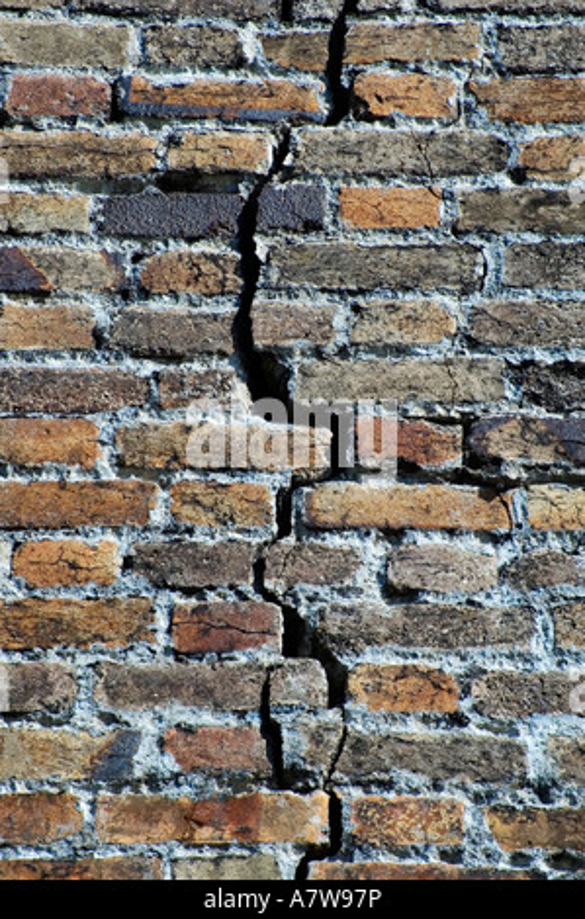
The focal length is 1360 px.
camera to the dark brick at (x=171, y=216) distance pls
The camera is 1.39 metres from the dark brick at (x=171, y=216).
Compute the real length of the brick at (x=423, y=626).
Roughly 0.21 metres at its longest.
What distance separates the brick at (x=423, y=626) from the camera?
It's roughly 1.32 metres from the lens.
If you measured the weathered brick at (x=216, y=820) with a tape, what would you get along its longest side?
It comes to about 0.22 metres.
